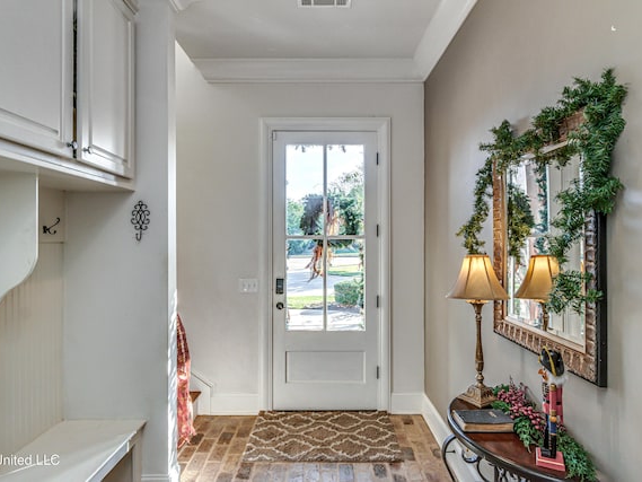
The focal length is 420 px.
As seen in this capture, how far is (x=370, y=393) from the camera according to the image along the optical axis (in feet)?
10.5

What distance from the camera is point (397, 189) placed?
3.20 metres

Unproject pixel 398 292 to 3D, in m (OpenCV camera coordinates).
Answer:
(0.60, 0.40, 3.20)

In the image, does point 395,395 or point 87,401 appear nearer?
point 87,401

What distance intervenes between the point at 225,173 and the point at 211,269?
741 millimetres

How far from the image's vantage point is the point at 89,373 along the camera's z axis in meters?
2.02

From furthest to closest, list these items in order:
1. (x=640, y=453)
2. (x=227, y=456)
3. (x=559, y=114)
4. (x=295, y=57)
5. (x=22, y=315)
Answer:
(x=295, y=57) → (x=227, y=456) → (x=22, y=315) → (x=559, y=114) → (x=640, y=453)

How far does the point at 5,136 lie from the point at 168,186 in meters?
0.92

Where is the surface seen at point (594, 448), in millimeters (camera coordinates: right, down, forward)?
(797, 606, 1215)

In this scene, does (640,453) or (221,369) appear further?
(221,369)

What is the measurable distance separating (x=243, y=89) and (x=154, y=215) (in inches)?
60.8

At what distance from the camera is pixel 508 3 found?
179 cm

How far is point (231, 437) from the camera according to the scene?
2839 millimetres

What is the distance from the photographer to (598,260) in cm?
116

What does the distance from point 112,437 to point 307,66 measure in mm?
2642

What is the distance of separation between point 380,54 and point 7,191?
2.50 m

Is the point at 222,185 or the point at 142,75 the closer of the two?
the point at 142,75

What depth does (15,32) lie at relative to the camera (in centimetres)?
118

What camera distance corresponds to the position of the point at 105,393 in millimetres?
2017

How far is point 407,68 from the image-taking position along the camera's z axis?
3114 millimetres

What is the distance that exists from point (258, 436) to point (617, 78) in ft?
8.99

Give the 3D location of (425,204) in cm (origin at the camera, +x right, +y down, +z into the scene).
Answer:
(80, -27, 316)

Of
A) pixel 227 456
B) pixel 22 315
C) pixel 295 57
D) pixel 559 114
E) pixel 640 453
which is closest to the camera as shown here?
pixel 640 453
